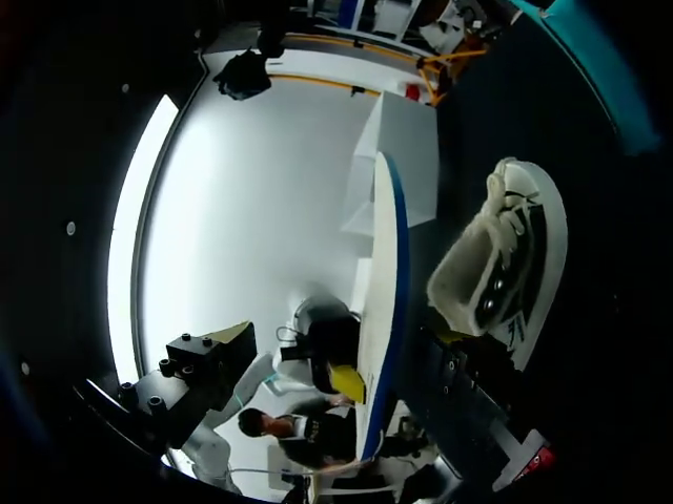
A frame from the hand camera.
distant one of pixel (454, 253), pixel (328, 244)	pixel (328, 244)
distant one of pixel (199, 343), pixel (514, 291)	pixel (514, 291)
distant one of pixel (384, 356), pixel (448, 290)	pixel (448, 290)
distance camera to pixel (387, 317)	0.101 m
